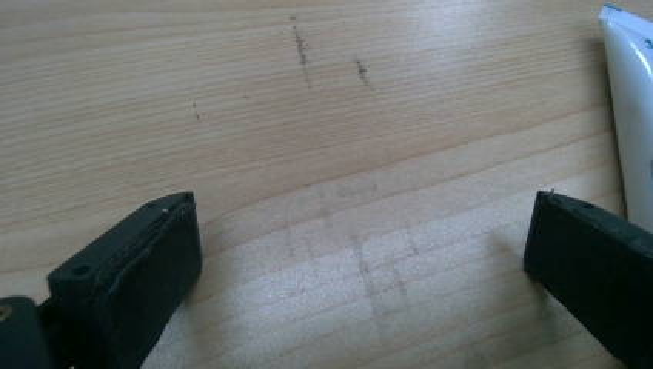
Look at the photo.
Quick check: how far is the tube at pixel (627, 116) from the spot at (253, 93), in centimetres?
13.0 centimetres
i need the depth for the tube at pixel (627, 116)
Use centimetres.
11.1 centimetres
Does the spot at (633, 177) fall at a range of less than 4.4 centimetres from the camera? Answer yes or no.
no
